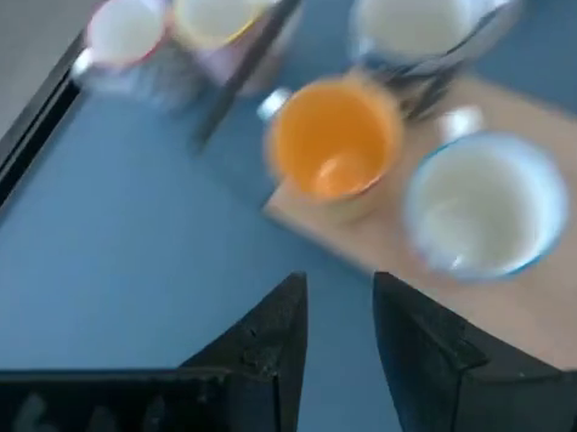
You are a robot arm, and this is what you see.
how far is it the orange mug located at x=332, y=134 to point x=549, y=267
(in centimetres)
It comes to 20.1 centimetres.
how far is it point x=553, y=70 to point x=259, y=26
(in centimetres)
It comes to 29.2 centimetres.
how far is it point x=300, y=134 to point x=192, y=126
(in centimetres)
It comes to 22.7 centimetres.
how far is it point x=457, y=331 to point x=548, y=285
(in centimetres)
It comes to 28.4 centimetres.
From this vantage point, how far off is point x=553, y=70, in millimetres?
Depth: 378 millimetres.
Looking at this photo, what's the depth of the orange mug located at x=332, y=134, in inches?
The camera is 10.5 inches from the orange mug located at x=332, y=134.
